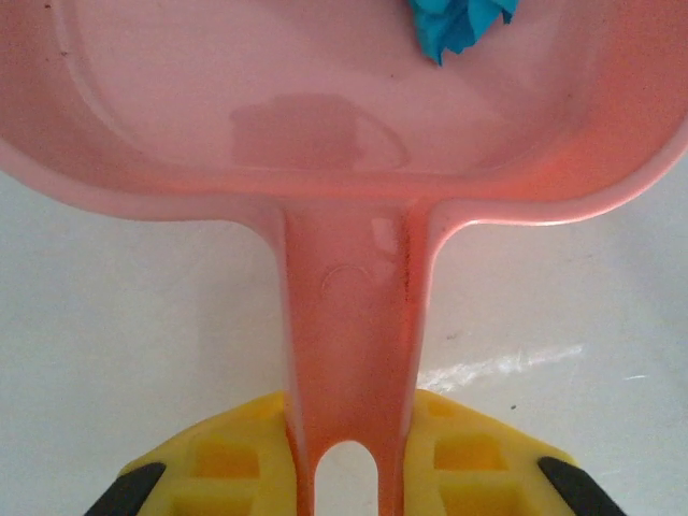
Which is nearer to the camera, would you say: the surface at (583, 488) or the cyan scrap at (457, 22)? The surface at (583, 488).
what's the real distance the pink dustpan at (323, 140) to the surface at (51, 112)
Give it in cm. Around 5.7 cm.
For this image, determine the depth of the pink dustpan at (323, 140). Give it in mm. Around 97 mm.
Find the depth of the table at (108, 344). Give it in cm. Around 10.2 cm.
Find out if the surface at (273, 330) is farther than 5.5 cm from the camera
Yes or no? Yes.
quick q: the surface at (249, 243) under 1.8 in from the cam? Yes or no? No.
